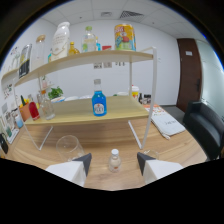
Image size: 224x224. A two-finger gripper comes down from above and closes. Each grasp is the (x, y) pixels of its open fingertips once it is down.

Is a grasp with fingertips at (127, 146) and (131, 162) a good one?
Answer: No

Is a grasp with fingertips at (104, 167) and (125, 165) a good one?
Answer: No

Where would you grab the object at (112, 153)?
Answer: [[105, 159], [123, 158]]

